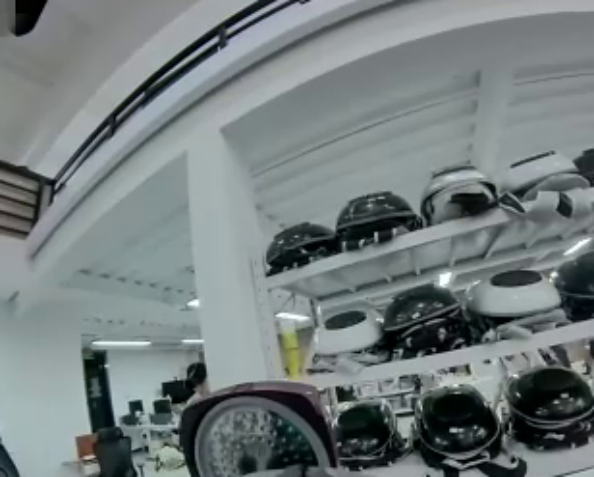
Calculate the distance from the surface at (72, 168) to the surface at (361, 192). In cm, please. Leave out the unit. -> 294.9
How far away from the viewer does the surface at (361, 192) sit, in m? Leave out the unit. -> 2.729
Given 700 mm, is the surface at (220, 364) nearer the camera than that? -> no
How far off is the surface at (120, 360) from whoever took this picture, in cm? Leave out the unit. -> 482.7
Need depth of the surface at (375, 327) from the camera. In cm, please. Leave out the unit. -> 105.6
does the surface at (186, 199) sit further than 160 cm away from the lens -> yes
